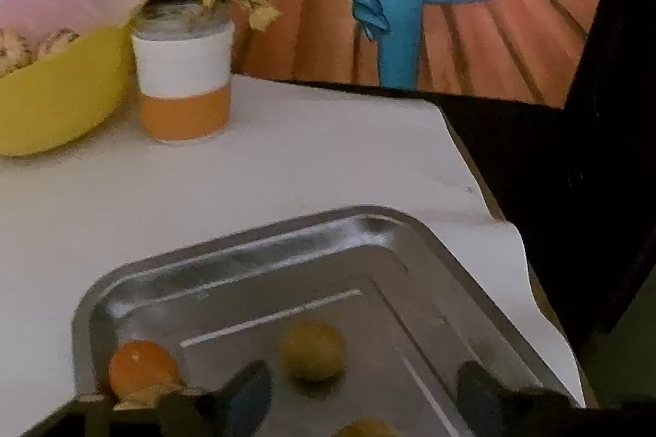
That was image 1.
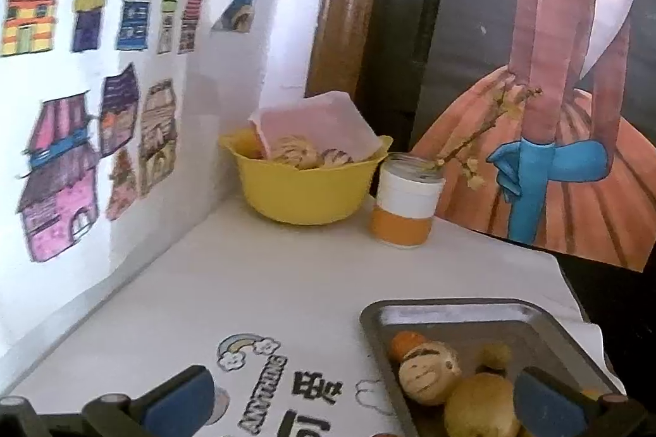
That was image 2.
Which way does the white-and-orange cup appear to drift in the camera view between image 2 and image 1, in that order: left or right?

left

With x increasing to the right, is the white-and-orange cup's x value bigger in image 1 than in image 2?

no

